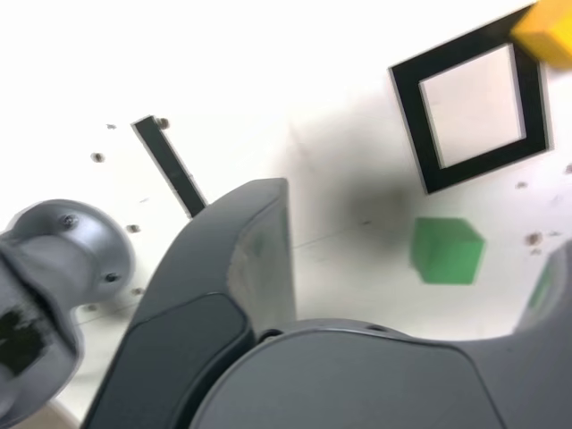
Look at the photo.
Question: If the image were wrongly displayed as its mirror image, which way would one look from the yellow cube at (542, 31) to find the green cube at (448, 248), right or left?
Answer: right

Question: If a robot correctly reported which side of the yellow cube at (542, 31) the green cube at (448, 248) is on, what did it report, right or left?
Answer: left

